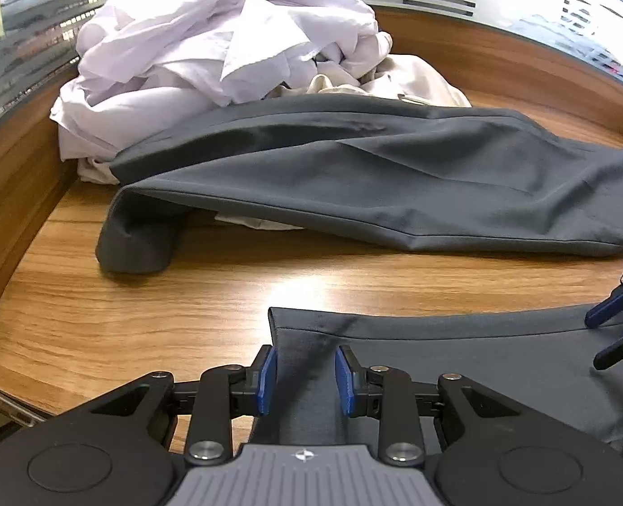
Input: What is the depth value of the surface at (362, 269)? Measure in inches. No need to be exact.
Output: 10
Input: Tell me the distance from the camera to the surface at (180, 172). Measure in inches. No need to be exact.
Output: 10
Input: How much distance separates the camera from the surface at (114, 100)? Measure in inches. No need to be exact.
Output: 10
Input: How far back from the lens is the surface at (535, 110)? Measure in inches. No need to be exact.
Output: 20
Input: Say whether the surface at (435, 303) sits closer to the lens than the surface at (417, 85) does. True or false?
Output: True.
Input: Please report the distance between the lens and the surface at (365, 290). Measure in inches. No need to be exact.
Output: 10
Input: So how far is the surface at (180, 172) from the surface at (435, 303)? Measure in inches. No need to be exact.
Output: 9
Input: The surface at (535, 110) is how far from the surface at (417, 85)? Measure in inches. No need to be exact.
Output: 12
